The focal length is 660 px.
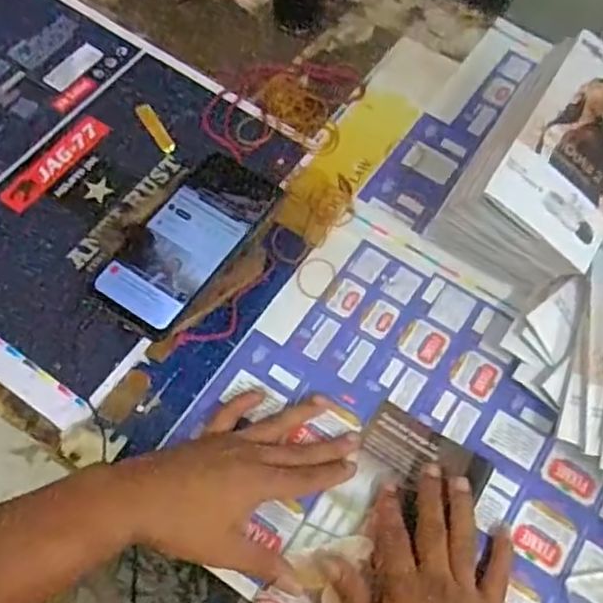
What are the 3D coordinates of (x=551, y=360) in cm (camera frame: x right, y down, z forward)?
(19.6, 4.6, 51.3)

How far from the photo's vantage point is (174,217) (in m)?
0.530

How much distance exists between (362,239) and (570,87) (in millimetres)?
204

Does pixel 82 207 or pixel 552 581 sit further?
pixel 82 207

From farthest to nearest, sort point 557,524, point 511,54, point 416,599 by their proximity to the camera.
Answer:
1. point 511,54
2. point 557,524
3. point 416,599

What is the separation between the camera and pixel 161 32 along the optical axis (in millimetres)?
699

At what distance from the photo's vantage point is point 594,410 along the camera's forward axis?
0.489 metres

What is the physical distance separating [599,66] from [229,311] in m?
0.353

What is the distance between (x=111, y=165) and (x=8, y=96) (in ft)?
0.436

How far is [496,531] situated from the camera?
0.477 m

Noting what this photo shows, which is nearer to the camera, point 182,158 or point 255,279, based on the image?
point 255,279

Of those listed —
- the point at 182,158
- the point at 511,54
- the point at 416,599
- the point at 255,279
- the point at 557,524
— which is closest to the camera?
the point at 416,599

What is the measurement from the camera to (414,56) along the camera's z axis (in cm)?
67.1

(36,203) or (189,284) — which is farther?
(36,203)

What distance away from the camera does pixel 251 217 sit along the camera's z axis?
0.534 meters

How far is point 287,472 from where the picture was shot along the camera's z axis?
46.2 centimetres

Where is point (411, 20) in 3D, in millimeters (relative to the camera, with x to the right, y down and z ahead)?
(118, -301, 715)

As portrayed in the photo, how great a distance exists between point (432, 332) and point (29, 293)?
338 mm

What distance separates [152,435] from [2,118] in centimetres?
34.5

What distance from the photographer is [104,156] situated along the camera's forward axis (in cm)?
61.9

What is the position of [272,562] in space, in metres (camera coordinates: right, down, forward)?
(-0.020, 0.177, 0.445)

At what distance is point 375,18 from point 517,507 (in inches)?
20.23

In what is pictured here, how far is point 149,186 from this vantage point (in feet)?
1.969
